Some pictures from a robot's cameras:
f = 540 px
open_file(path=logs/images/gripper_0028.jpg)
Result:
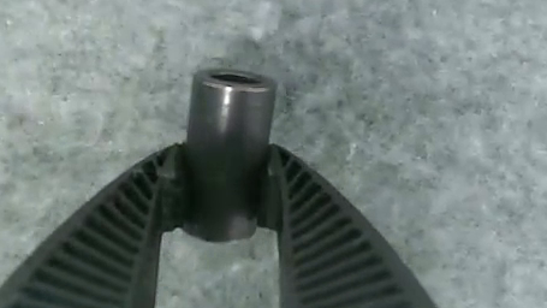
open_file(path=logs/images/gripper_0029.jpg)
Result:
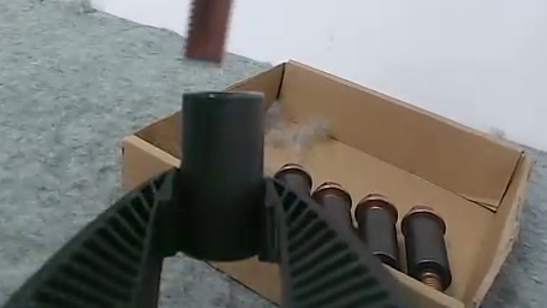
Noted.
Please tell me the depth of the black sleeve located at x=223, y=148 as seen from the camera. I'd estimate 12.5 cm.
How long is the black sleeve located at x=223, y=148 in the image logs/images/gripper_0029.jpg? Roughly 3.8 cm at its longest.
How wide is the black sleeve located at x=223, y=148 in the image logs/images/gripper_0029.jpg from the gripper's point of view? Looks like 2.0 cm.
